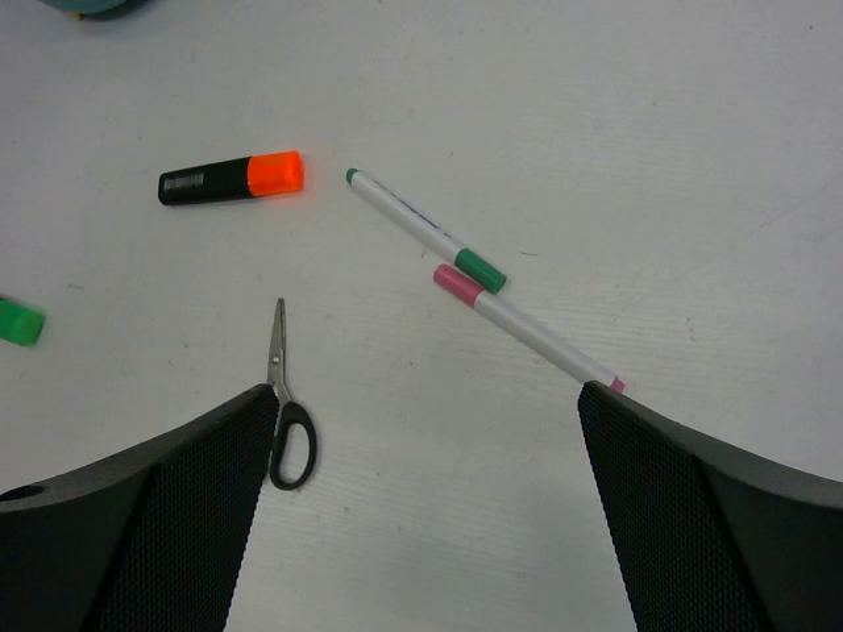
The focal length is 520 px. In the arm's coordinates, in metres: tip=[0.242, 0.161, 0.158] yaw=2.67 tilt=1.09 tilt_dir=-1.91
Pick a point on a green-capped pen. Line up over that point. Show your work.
Green-capped pen: at (424, 231)
Going straight down, the gripper lands at: (494, 405)
Gap right in the image ≈ -0.038 m
Gap up in the image ≈ 0.104 m
Image right, in the arm's axes = (cos(yaw), sin(yaw)) = (cos(2.67), sin(2.67)) = (-0.891, 0.454)
Image up, in the arm's axes = (-sin(yaw), cos(yaw)) = (-0.454, -0.891)
Move = gap right × image right + gap up × image up = -0.038 × (-0.891, 0.454) + 0.104 × (-0.454, -0.891) = (-0.013, -0.110) m
New position = tip + move = (0.242, 0.161) + (-0.013, -0.110) = (0.229, 0.051) m
Distance to move = √((-0.013)² + (-0.110)²) = 0.111 m
Lined up already (within 0.02 m)? 0.111 ≥ 0.02, so no
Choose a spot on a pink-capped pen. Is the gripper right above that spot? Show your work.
Pink-capped pen: at (527, 329)
Going straight down, the gripper lands at: (494, 405)
Gap right in the image ≈ 0.021 m
Gap up in the image ≈ 0.041 m
Image right, in the arm's axes = (cos(yaw), sin(yaw)) = (cos(2.67), sin(2.67)) = (-0.891, 0.454)
Image up, in the arm's axes = (-sin(yaw), cos(yaw)) = (-0.454, -0.891)
Move = gap right × image right + gap up × image up = 0.021 × (-0.891, 0.454) + 0.041 × (-0.454, -0.891) = (-0.037, -0.027) m
New position = tip + move = (0.242, 0.161) + (-0.037, -0.027) = (0.205, 0.134) m
Distance to move = √((-0.037)² + (-0.027)²) = 0.046 m
Lined up (within 0.02 m)? 0.046 ≥ 0.02, so no
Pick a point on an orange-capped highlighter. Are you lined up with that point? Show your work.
Orange-capped highlighter: at (231, 178)
Going straight down, the gripper lands at: (494, 405)
Gap right in the image ≈ -0.165 m
Gap up in the image ≈ 0.148 m
Image right, in the arm's axes = (cos(yaw), sin(yaw)) = (cos(2.67), sin(2.67)) = (-0.891, 0.454)
Image up, in the arm's axes = (-sin(yaw), cos(yaw)) = (-0.454, -0.891)
Move = gap right × image right + gap up × image up = -0.165 × (-0.891, 0.454) + 0.148 × (-0.454, -0.891) = (0.080, -0.207) m
New position = tip + move = (0.242, 0.161) + (0.080, -0.207) = (0.322, -0.046) m
Distance to move = √(0.080² + (-0.207)²) = 0.222 m
Lined up (within 0.02 m)? 0.222 ≥ 0.02, so no
